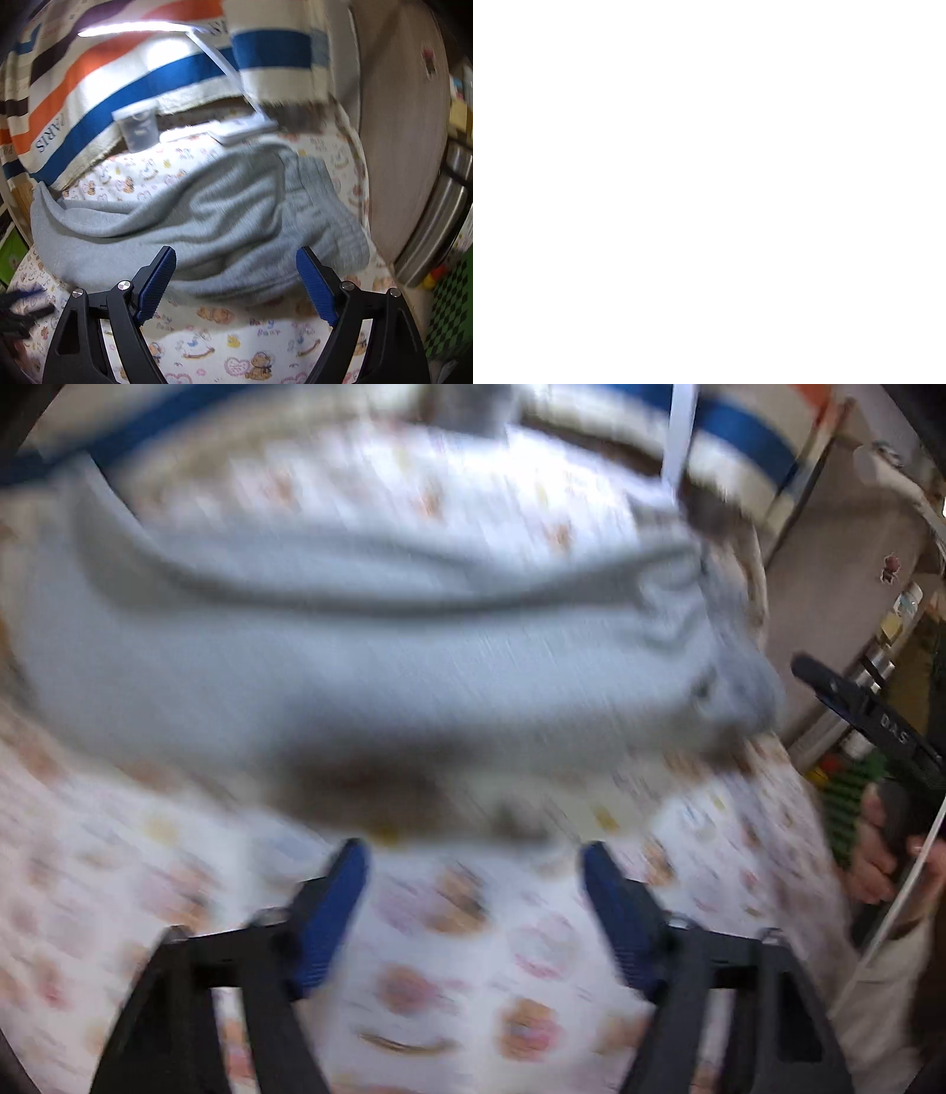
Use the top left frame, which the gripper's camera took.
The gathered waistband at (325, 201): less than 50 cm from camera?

yes

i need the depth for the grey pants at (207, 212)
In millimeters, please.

255 mm

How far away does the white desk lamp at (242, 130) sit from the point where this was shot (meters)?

0.314 m

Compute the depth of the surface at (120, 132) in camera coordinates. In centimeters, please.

35.3 cm

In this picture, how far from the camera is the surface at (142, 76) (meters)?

0.304 m

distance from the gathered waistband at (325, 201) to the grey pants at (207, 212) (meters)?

0.178 m

